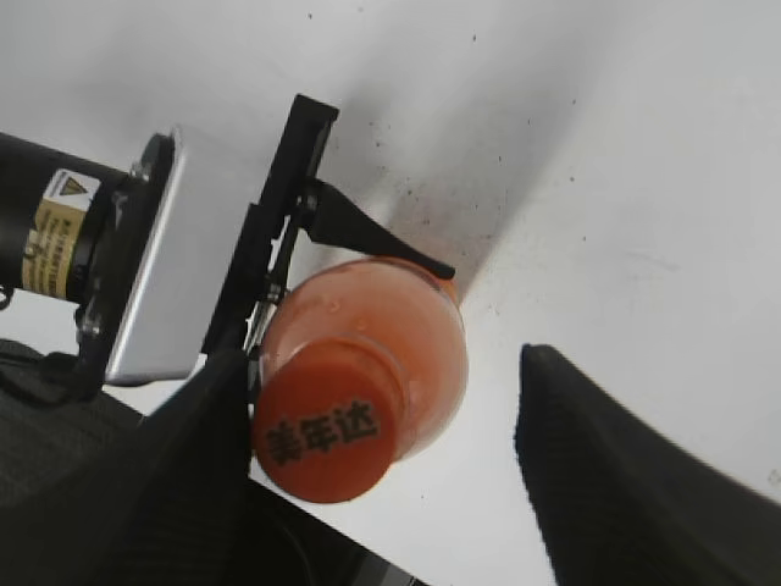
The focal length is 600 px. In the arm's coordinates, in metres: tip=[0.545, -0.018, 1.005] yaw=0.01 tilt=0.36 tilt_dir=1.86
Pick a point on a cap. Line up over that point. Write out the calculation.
Cap: at (323, 427)
Where the gripper would land: (387, 396)
Error right in the picture ≈ -0.011 m
Error up in the picture ≈ -0.003 m
Picture right, in the arm's axes = (cos(yaw), sin(yaw)) = (cos(0.01), sin(0.01)) = (1.000, 0.010)
Picture up, in the arm's axes = (-sin(yaw), cos(yaw)) = (-0.010, 1.000)
Move = error right * picture right + error up * picture up = -0.011 * (1.000, 0.010) + (-0.003) * (-0.010, 1.000) = (-0.011, -0.003) m
Goal = tip + move = (0.545, -0.018) + (-0.011, -0.003) = (0.534, -0.021) m
Distance to move = sqrt((-0.011)^2 + (-0.003)^2) = 0.011 m
Lined up before the move (within 0.02 m)? 0.011 < 0.02, so yes
